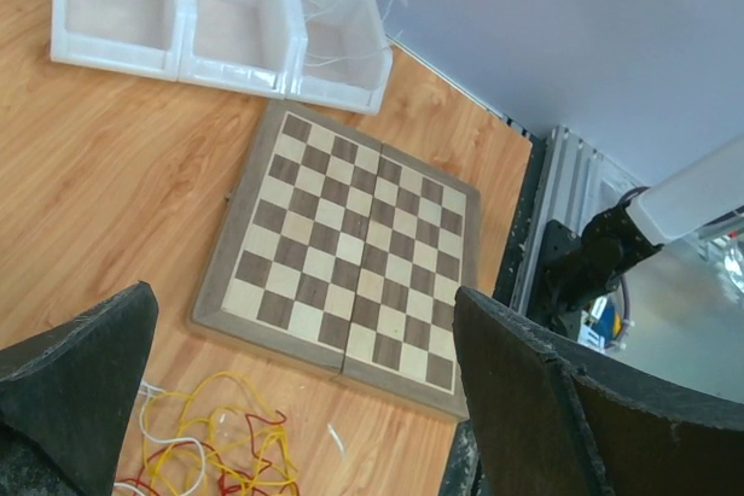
Query: Estimate how far from the lens the chessboard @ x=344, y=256 is.
Result: Approx. 53.0 centimetres
Query: lateral offset of the chessboard from the end effector's fingertips.
Result: 3.9 centimetres right
